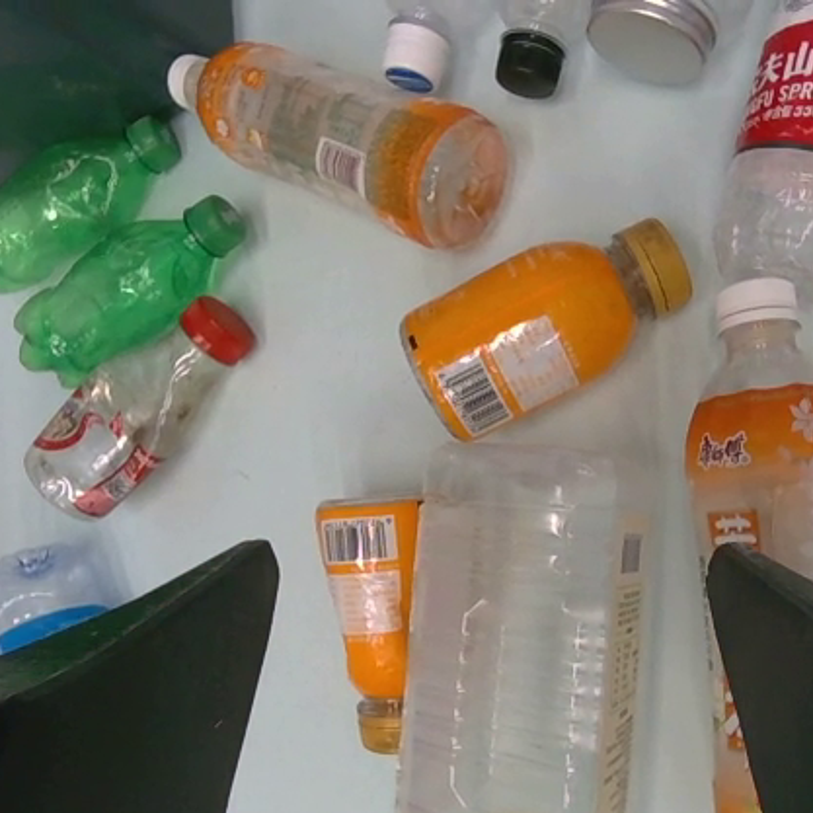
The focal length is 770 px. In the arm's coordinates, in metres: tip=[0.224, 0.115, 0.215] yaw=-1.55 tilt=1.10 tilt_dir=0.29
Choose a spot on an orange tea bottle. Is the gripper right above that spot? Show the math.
Orange tea bottle: at (351, 137)
Where the gripper would land: (714, 572)
Offset right in the image ≈ -0.139 m
Offset up in the image ≈ 0.200 m
Image right, in the arm's axes = (cos(yaw), sin(yaw)) = (cos(-1.55), sin(-1.55)) = (0.021, -1.000)
Image up, in the arm's axes = (-sin(yaw), cos(yaw)) = (1.000, 0.021)
Move = offset right * image right + offset up * image up = -0.139 * (0.021, -1.000) + 0.200 * (1.000, 0.021) = (0.197, 0.143) m
Goal = tip + move = (0.224, 0.115) + (0.197, 0.143) = (0.421, 0.258) m
Length of the move = sqrt(0.197^2 + 0.143^2) = 0.243 m
Lined up (within 0.02 m)? 0.243 >= 0.02, so no
